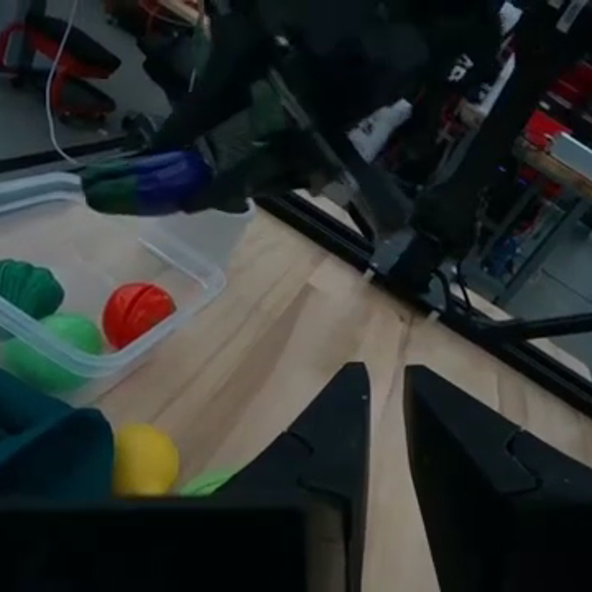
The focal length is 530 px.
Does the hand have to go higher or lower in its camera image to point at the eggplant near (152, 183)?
up
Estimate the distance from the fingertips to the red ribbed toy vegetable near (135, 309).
0.316 m
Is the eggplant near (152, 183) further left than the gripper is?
yes
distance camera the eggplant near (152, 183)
0.269 m
